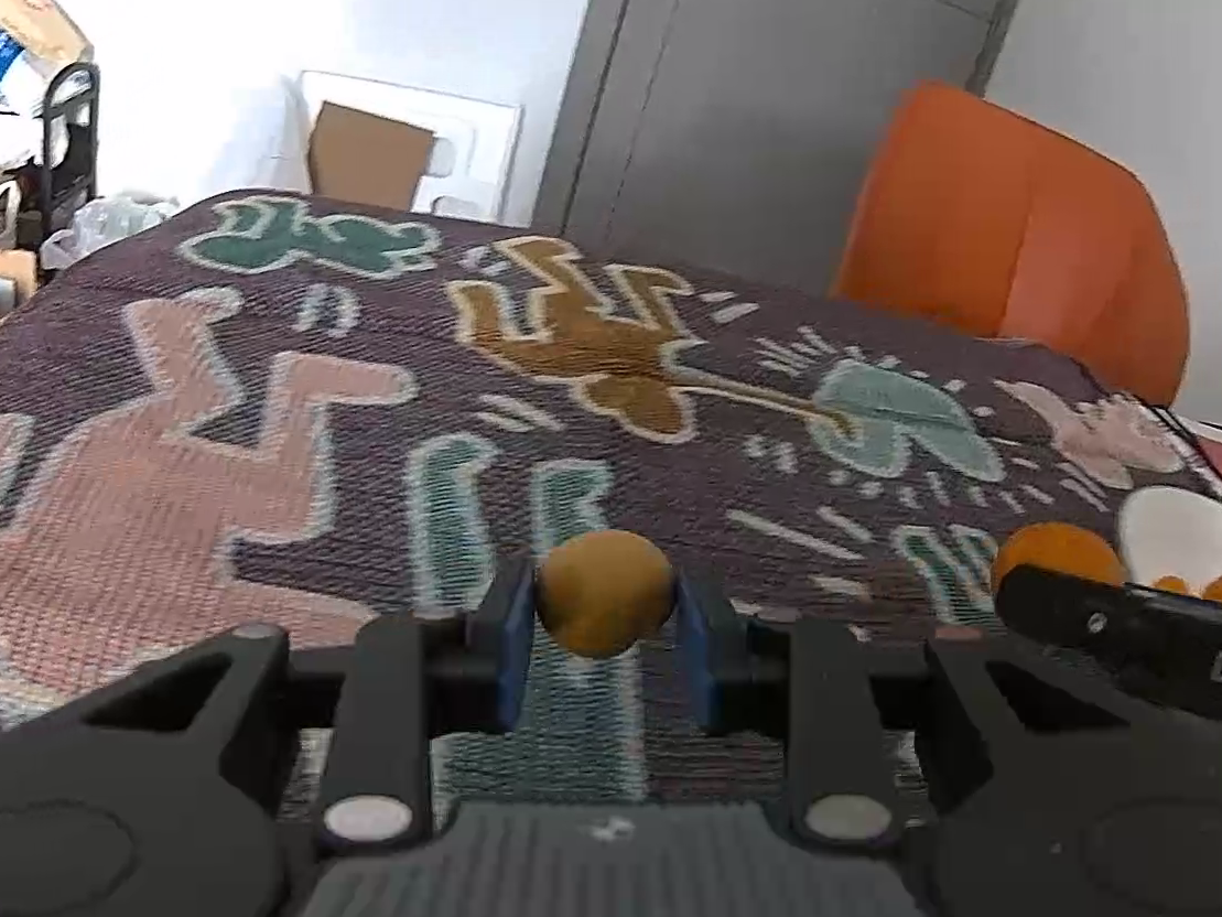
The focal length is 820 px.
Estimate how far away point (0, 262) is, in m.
0.97
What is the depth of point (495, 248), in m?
0.44
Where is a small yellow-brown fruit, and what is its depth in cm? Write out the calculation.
Pixel: (604, 594)
Endpoints: (604, 531), (604, 657)
Apparent size = 657 - 531 = 126 px
Actual size ≈ 2.2 cm
Depth = focal length * actual size / apparent size = 820 * 2.2 / 126 = 14.3 cm
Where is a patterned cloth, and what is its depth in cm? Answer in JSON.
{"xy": [291, 410], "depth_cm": 28.3}
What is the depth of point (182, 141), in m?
1.47
